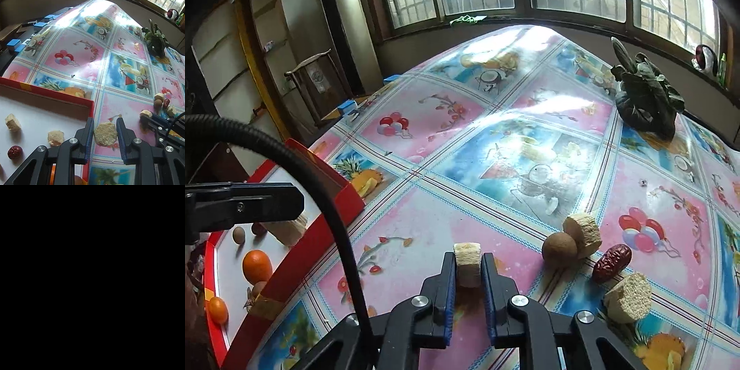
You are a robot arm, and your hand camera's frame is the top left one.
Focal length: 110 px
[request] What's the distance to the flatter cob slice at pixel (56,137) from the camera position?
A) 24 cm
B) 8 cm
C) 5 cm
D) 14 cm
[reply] D
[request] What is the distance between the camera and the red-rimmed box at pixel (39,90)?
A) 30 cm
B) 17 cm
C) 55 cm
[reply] B
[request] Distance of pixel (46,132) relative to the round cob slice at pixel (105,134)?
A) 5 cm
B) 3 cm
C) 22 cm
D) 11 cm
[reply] D
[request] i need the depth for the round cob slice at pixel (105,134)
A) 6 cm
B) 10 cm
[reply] B
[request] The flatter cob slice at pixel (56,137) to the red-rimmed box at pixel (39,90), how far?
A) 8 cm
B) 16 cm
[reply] A
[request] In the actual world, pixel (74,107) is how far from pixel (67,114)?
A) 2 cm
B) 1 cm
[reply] A
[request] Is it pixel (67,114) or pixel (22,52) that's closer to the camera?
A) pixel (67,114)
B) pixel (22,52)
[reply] A
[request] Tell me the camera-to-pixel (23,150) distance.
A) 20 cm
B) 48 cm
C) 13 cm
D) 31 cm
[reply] C
